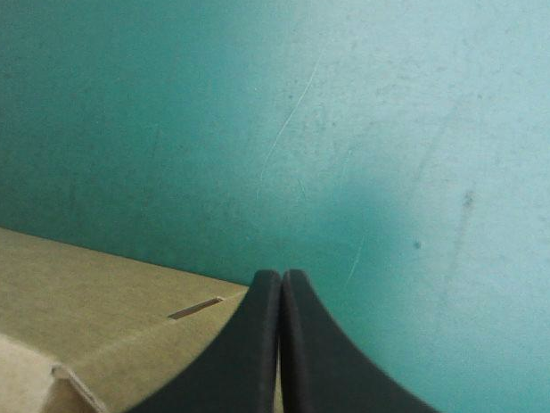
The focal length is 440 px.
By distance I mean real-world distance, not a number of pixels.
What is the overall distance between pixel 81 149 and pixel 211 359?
25.9 cm

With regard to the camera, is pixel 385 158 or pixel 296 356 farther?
pixel 385 158

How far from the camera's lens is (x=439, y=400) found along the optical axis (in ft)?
0.872

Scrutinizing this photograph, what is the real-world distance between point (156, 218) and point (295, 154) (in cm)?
10.2

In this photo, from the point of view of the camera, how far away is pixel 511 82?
241 mm

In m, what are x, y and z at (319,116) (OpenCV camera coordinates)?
(0.027, -0.055, 0.264)

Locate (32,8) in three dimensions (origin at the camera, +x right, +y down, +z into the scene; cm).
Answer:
(-16.5, -13.5, 29.6)

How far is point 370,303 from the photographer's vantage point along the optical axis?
0.882 ft

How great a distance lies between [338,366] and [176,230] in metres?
0.227

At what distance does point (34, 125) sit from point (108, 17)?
9.0 cm

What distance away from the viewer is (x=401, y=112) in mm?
254

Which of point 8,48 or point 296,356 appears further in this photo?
point 8,48

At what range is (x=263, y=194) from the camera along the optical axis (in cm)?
27.7

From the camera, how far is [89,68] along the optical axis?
291 mm

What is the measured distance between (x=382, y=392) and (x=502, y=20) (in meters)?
0.240

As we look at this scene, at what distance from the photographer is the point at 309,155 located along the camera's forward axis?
268mm

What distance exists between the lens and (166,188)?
289mm

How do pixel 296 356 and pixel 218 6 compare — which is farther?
pixel 218 6

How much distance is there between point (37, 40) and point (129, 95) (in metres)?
0.078

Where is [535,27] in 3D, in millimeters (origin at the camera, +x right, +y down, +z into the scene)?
(141, -97, 236)

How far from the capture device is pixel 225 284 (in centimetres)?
27.2
